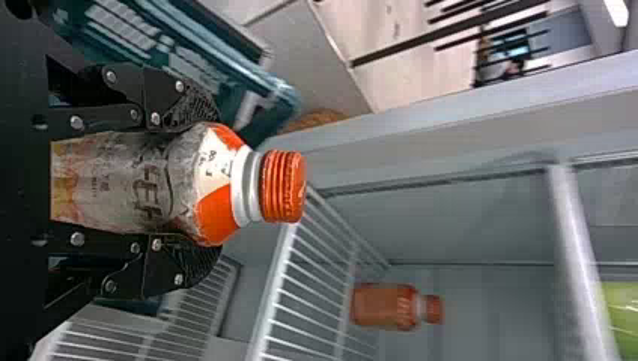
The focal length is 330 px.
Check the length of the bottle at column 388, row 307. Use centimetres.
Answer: Roughly 12.7 cm
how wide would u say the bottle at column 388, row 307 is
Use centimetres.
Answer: Roughly 6.1 cm
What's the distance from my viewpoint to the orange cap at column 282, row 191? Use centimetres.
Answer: Roughly 16.6 cm
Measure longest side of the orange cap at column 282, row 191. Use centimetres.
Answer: Roughly 3.6 cm
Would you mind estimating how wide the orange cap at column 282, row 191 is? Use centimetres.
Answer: Roughly 2.3 cm
